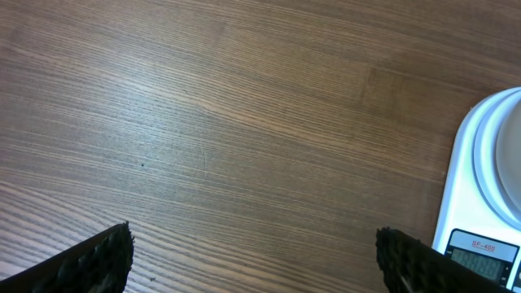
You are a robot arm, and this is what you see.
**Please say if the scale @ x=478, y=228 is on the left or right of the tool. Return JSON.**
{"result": "right"}

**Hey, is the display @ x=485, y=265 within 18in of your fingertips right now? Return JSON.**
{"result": true}

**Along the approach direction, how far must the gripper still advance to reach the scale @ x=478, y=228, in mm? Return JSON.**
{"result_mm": 119}

